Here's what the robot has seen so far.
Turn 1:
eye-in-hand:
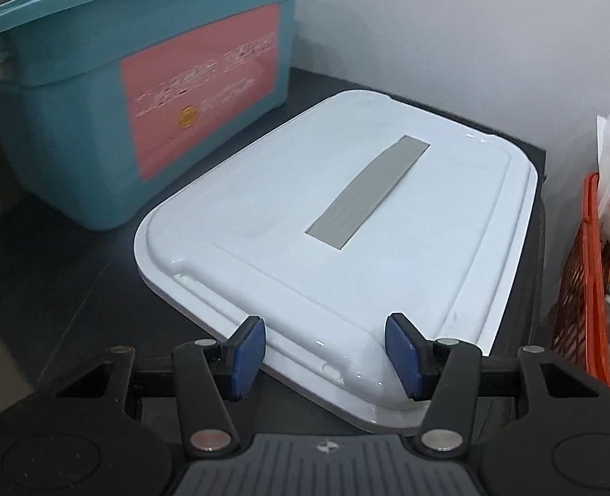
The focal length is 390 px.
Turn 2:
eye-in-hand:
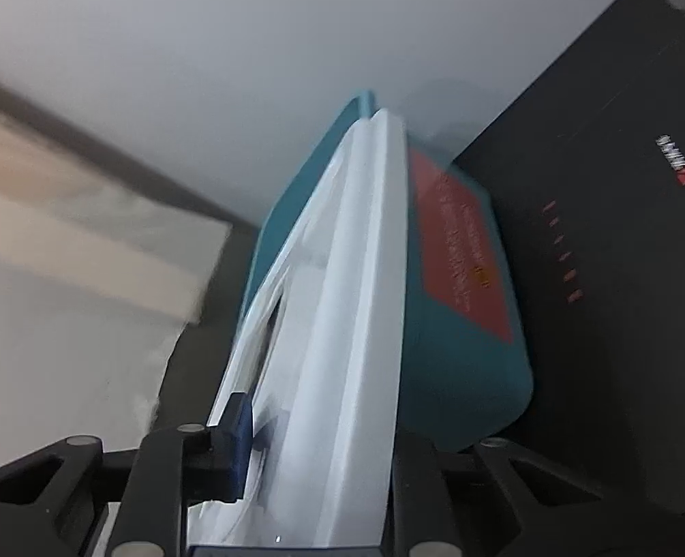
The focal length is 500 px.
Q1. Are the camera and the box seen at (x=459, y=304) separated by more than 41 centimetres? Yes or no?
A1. No

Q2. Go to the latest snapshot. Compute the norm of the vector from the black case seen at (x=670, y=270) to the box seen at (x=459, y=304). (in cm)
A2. 13.4 centimetres

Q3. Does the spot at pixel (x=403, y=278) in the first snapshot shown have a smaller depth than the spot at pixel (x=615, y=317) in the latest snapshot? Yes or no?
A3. Yes

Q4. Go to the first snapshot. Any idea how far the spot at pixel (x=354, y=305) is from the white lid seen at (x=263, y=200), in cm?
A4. 8.3 centimetres

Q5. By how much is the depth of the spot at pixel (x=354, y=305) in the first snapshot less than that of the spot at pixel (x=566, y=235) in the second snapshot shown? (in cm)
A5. 18.1 centimetres

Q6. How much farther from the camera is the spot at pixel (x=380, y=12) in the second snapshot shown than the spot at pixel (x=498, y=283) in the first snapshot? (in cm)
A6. 24.6 centimetres

